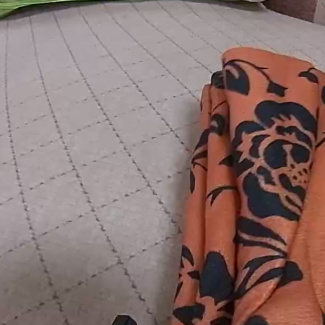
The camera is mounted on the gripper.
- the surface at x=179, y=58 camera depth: 31.1 cm
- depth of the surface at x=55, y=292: 13.7 cm
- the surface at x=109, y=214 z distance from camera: 16.9 cm
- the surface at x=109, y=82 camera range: 27.9 cm
